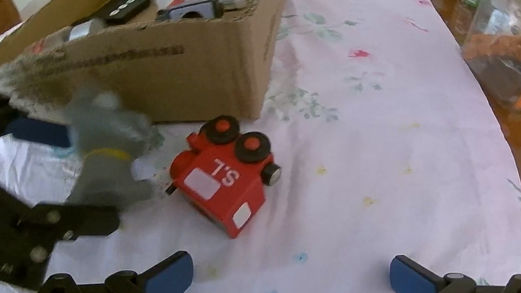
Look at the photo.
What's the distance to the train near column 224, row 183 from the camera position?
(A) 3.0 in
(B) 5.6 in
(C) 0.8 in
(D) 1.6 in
B

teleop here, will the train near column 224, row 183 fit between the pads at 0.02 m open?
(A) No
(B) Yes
A

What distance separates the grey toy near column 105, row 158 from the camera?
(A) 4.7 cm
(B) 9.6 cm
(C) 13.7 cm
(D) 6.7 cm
C

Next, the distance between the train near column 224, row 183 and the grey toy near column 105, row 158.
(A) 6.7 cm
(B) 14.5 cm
A

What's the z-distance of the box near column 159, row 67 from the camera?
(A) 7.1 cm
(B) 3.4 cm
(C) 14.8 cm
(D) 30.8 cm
C

